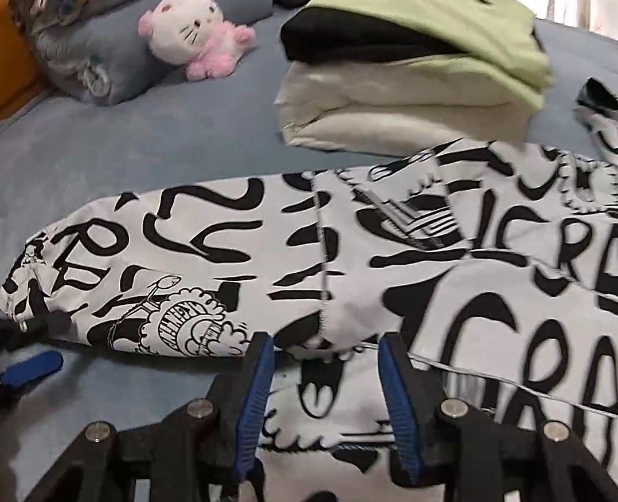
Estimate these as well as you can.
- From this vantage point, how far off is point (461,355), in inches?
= 8.3
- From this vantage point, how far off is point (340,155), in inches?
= 15.8
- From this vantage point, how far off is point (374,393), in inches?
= 8.2
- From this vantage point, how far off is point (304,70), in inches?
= 13.8
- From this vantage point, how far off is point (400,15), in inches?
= 11.8
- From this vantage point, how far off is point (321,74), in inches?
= 13.8
